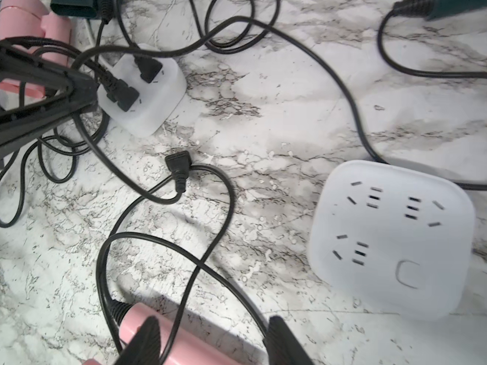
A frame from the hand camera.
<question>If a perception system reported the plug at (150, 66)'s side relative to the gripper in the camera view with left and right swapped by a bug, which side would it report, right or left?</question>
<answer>right</answer>
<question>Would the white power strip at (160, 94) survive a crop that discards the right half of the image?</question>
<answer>yes</answer>
